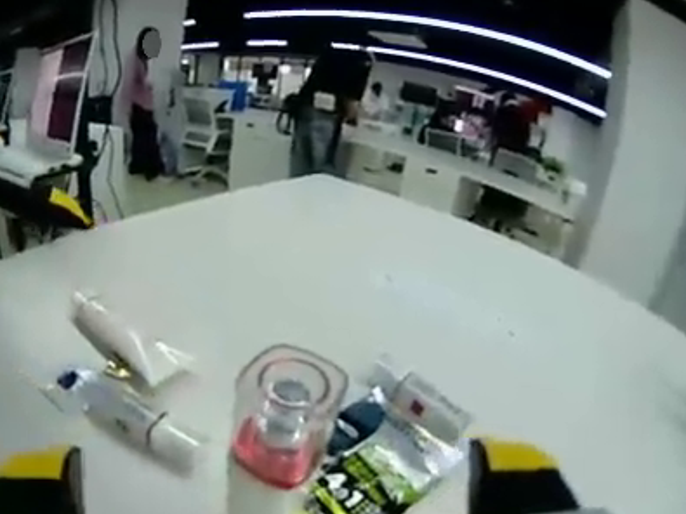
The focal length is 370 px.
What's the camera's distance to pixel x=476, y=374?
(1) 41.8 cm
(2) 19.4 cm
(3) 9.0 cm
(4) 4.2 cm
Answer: (1) 41.8 cm
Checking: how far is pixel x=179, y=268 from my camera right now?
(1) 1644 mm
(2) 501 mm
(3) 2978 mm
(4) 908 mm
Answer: (2) 501 mm
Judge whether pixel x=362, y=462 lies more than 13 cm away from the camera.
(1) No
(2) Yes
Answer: (2) Yes
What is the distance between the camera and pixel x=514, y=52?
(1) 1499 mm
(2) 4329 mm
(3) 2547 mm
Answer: (2) 4329 mm
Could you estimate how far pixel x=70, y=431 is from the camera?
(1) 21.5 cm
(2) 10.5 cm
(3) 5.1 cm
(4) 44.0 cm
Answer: (1) 21.5 cm
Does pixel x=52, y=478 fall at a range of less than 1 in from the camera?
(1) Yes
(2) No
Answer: (2) No
